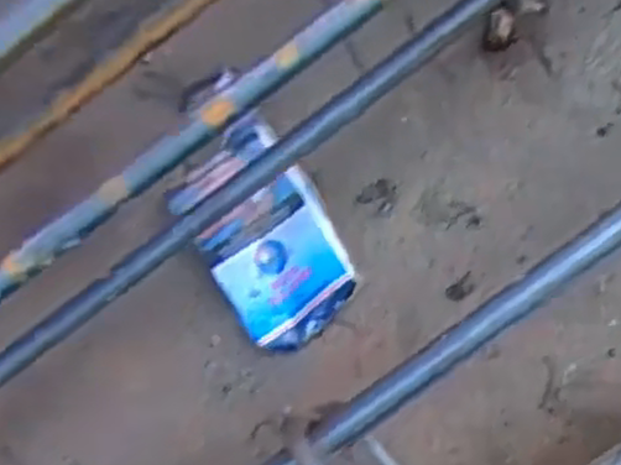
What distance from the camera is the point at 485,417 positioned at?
0.372 m

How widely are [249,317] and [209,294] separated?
0.025m

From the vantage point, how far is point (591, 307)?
0.362 meters

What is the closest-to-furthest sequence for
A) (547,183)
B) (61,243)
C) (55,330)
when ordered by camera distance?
(61,243)
(55,330)
(547,183)

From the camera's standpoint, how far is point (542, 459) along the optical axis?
359 millimetres

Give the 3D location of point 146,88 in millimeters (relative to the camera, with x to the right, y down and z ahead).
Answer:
(-74, -66, 441)

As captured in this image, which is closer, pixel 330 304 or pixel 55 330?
pixel 55 330

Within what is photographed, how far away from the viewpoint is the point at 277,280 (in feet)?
1.300

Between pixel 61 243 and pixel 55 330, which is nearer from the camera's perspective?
pixel 61 243

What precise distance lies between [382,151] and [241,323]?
98 millimetres

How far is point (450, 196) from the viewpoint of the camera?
386 millimetres

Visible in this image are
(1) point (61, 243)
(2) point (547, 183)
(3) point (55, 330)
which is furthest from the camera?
(2) point (547, 183)

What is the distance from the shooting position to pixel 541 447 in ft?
1.181

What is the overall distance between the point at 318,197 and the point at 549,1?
0.131 meters

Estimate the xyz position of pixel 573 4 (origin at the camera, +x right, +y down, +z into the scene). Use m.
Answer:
(0.113, -0.098, 0.380)

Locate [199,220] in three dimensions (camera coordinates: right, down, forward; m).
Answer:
(-0.036, -0.003, 0.313)

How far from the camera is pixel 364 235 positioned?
1.293ft

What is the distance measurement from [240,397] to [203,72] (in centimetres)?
15.8

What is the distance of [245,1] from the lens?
0.435m

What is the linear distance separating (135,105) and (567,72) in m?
0.200

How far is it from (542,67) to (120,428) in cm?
25.3

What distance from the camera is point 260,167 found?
12.28 inches
